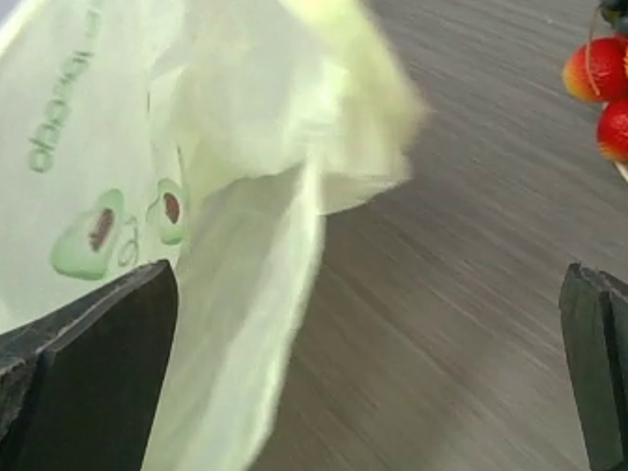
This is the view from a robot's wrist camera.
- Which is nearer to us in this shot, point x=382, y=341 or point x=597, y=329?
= point x=597, y=329
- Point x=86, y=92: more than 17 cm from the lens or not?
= Yep.
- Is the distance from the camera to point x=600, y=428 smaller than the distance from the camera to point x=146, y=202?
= Yep.
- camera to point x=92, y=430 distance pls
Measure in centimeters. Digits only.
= 11.4
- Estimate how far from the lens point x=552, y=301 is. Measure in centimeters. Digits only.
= 41.9
